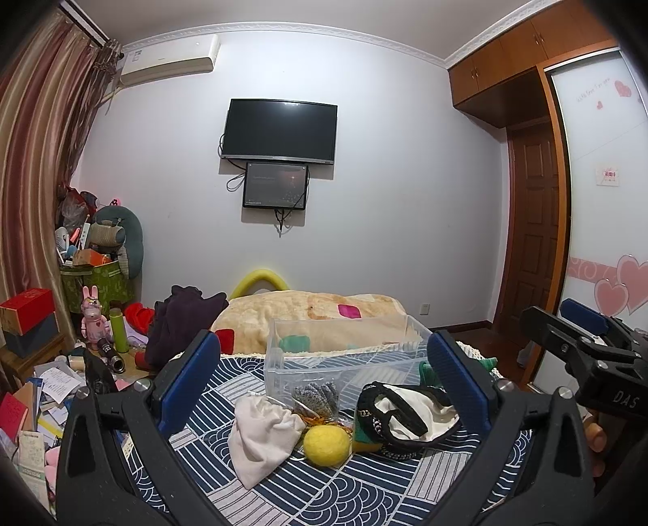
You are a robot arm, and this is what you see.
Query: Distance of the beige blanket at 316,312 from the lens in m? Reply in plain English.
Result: Measured from the camera, the beige blanket at 316,312 is 0.84m away.
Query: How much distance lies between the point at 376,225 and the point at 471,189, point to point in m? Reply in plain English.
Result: The Euclidean distance from the point at 376,225 to the point at 471,189 measures 0.99m.
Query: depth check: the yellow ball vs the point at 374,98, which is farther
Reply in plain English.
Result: From the camera's viewpoint, the farther of the yellow ball and the point at 374,98 is the point at 374,98.
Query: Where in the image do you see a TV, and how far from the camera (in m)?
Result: 280,132, 1.41m
